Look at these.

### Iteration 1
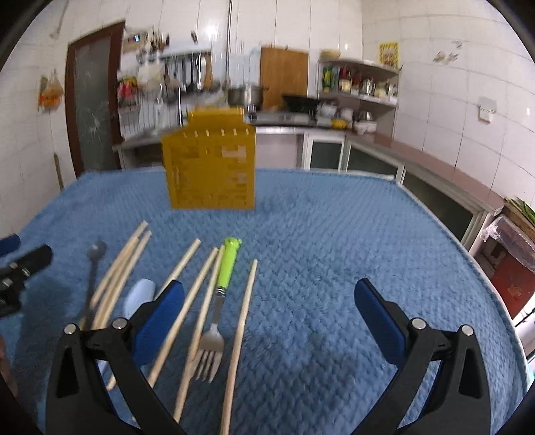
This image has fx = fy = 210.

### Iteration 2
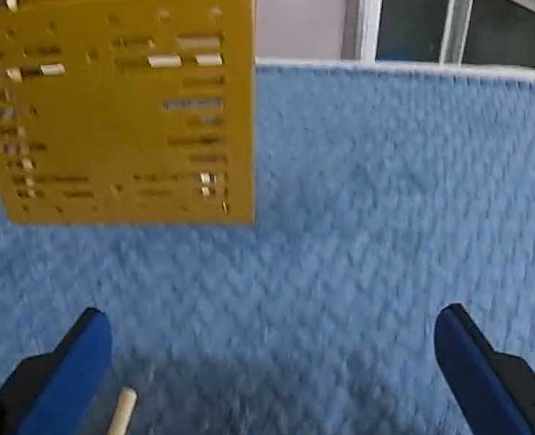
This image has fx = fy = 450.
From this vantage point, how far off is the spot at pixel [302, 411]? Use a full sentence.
Along the camera's viewing axis, the spot at pixel [302, 411] is 6.7 inches out.
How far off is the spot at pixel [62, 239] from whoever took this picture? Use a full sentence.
The spot at pixel [62, 239] lies at roughly 9.3 inches from the camera.
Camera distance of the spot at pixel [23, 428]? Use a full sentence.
Relative to the camera, the spot at pixel [23, 428] sits at a depth of 2.5 inches.
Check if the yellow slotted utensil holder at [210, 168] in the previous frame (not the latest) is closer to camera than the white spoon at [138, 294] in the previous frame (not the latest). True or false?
False.
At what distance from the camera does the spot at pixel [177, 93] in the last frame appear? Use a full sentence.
The spot at pixel [177, 93] in the last frame is at a depth of 7.7 inches.
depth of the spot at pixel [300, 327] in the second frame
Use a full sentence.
The spot at pixel [300, 327] in the second frame appears at a camera distance of 7.9 inches.
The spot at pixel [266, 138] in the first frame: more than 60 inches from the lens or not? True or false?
False.
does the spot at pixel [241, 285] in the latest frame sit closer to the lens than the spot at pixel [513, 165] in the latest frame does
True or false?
True.
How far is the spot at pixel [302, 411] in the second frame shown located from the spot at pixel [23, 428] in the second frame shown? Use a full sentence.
The real-world distance between the spot at pixel [302, 411] in the second frame shown and the spot at pixel [23, 428] in the second frame shown is approximately 5.0 inches.
